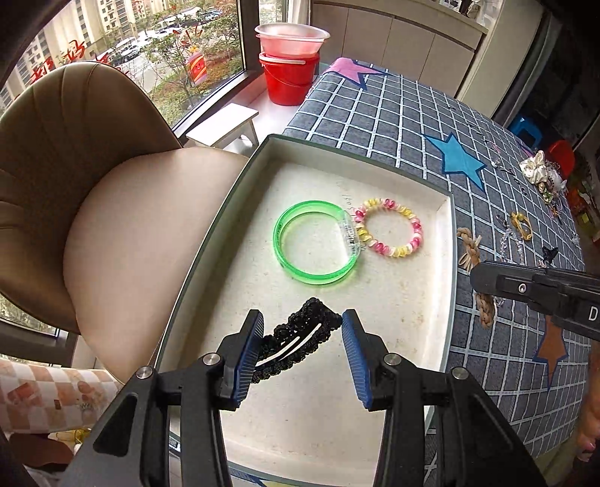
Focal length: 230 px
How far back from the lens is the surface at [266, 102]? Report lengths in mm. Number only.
1196

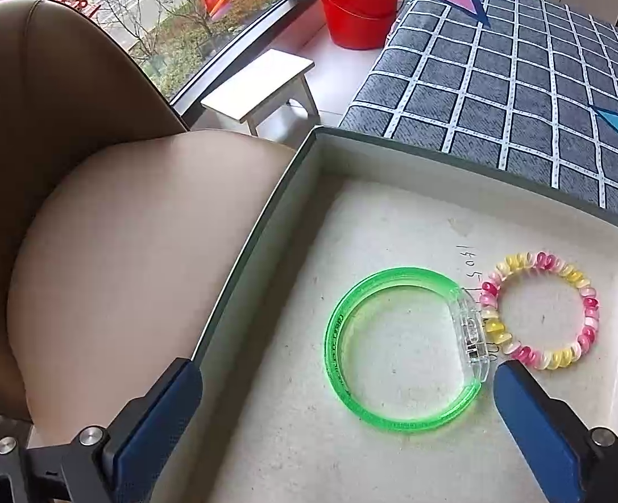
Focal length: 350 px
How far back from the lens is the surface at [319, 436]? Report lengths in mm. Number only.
147

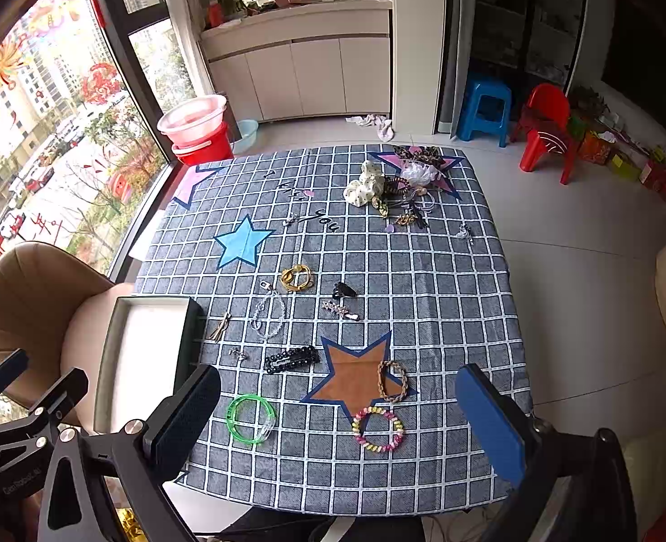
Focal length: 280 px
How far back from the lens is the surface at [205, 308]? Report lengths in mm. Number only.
464

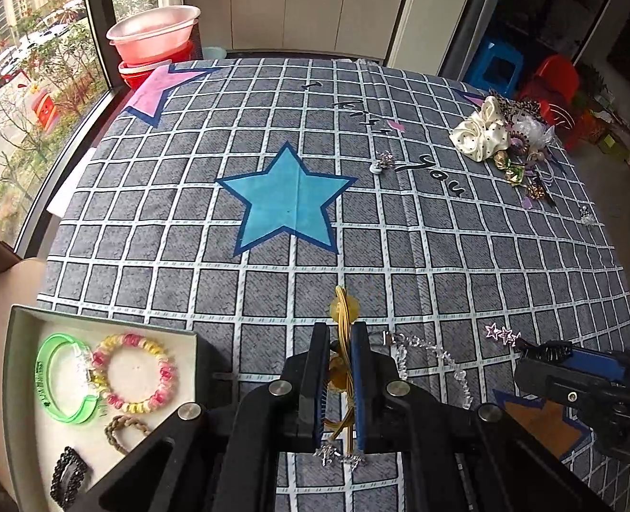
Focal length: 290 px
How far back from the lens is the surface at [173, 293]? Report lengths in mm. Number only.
219

